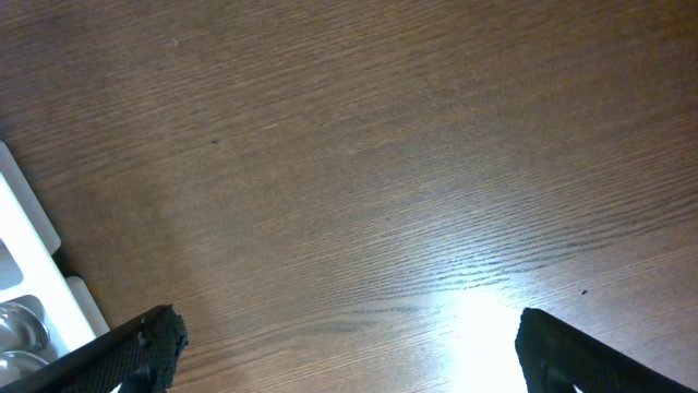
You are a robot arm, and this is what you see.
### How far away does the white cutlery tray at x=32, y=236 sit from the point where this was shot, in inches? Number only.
8.0

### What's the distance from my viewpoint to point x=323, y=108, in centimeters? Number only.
24.3

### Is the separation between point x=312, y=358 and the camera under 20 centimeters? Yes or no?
No

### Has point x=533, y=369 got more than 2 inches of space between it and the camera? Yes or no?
Yes

